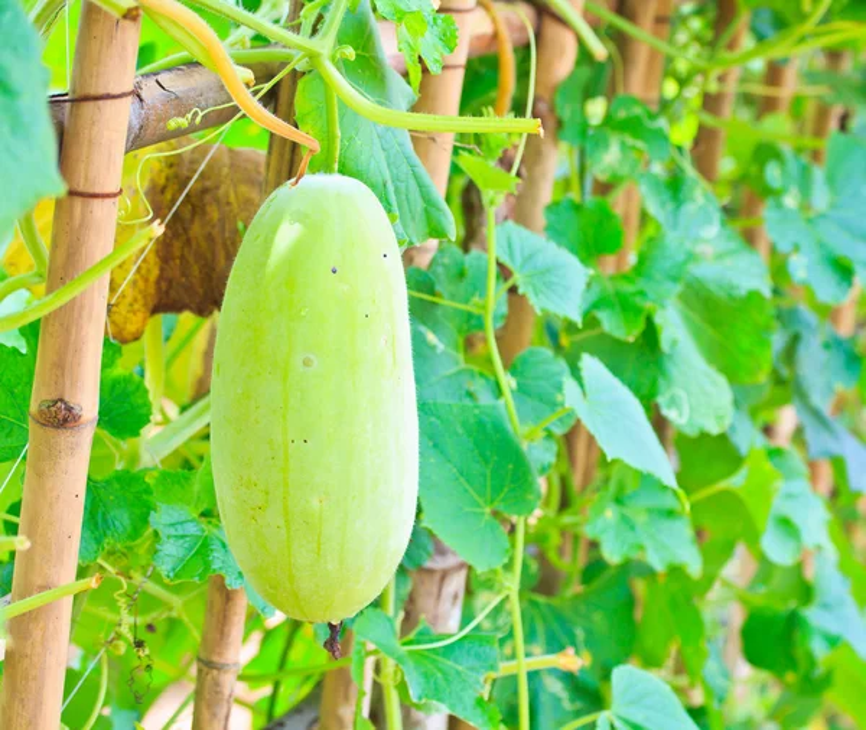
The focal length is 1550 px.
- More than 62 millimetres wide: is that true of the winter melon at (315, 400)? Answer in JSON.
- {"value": true}
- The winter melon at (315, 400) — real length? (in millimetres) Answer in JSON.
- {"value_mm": 273}
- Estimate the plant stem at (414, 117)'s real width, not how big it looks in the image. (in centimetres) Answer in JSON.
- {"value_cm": 1}
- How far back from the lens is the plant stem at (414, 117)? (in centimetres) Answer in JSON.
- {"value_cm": 96}
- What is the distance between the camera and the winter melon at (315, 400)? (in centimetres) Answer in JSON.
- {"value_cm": 93}
